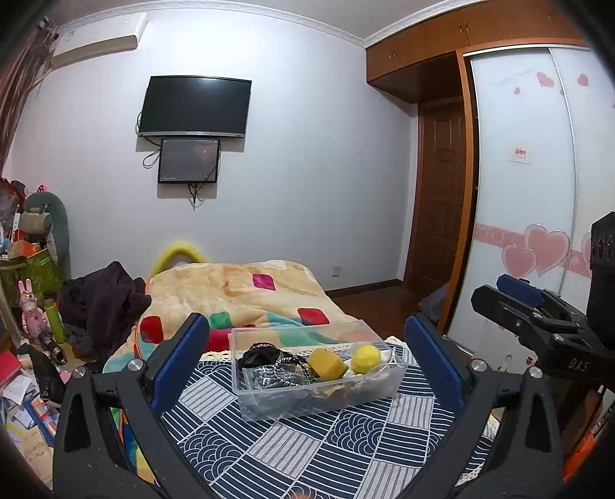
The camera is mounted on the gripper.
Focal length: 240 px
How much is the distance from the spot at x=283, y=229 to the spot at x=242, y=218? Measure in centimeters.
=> 32.0 centimeters.
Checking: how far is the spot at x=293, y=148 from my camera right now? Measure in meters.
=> 1.632 meters.
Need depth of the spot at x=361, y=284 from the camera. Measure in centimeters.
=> 228.0 centimeters.
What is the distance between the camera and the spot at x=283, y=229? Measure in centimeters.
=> 175.9 centimeters.
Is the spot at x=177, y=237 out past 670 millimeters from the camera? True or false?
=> True.
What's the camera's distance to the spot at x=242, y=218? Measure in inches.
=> 62.8 inches.
